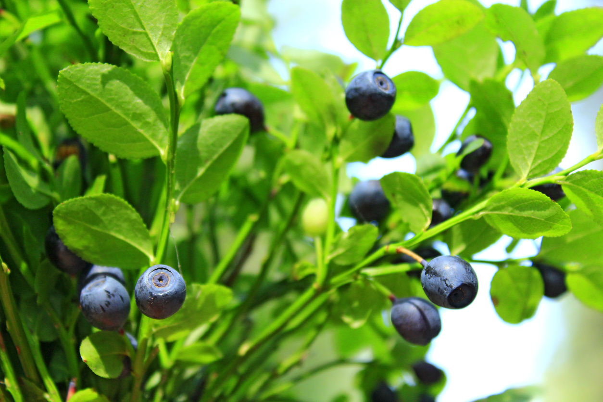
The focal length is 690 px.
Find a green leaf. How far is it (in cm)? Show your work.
Pixel: (113, 110)
Opposite edges: (59, 73), (166, 146)
Size in the image = √((166 − 59)² + (146 − 73)²) = 130 px
Actual size ≈ 1.7 cm
Distance = focal length × actual size ÷ size in the image = 690 × 1.7 ÷ 130 = 9.0 cm
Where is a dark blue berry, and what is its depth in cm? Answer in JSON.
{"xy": [450, 282], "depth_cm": 9.1}
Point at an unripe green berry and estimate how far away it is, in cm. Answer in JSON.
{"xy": [315, 217], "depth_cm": 12.3}
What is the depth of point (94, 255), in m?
0.095
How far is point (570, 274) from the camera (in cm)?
11.7
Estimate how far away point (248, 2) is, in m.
0.168
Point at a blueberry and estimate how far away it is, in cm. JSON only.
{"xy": [105, 302], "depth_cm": 9.3}
